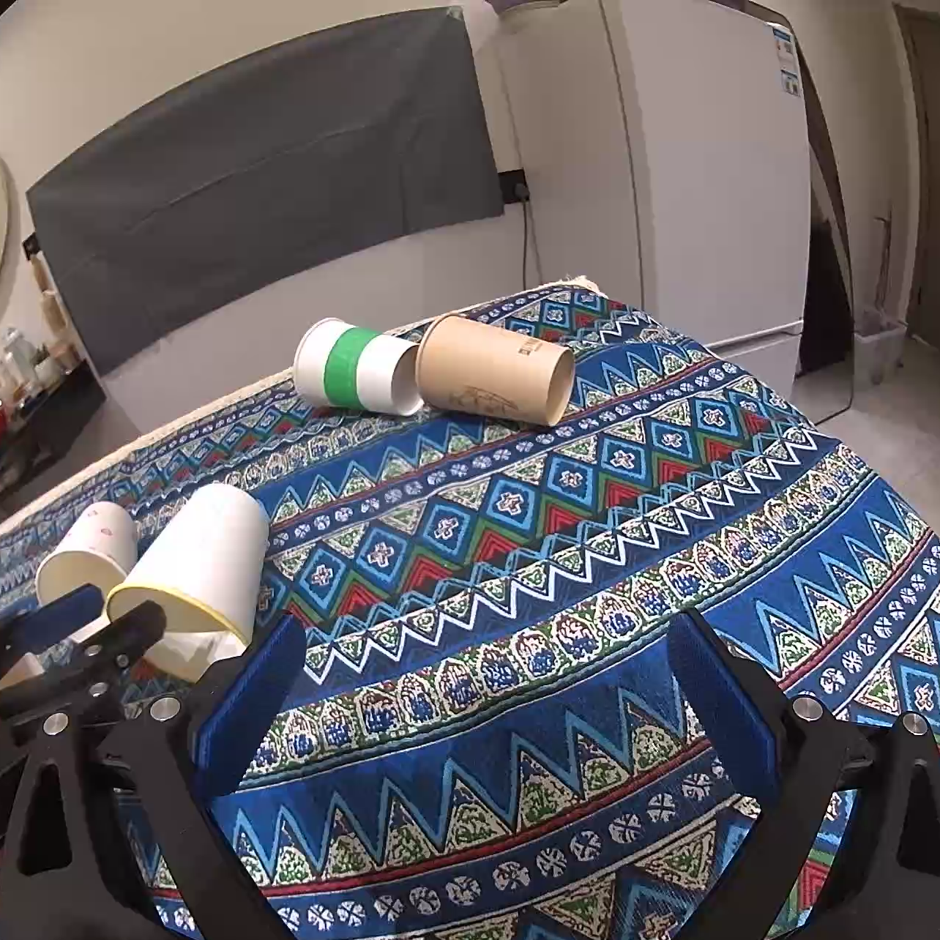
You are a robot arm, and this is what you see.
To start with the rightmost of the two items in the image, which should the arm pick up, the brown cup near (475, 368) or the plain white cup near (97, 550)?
The brown cup.
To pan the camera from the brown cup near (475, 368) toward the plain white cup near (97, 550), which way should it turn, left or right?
Left.
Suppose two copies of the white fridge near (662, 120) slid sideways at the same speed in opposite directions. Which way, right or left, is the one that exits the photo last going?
Left.
